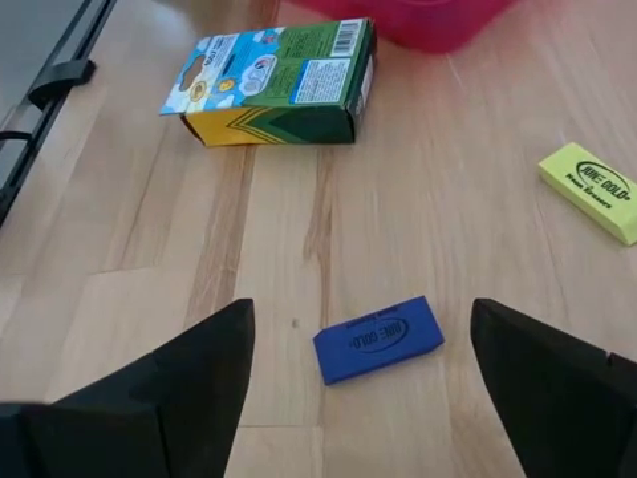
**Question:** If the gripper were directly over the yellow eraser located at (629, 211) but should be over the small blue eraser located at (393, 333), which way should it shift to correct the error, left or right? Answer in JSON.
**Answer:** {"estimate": "left"}

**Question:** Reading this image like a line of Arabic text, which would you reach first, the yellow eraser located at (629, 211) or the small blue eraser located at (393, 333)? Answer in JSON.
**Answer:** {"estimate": "the yellow eraser"}

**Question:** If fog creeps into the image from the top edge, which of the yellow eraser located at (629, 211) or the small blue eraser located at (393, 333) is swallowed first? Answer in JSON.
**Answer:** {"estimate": "the yellow eraser"}

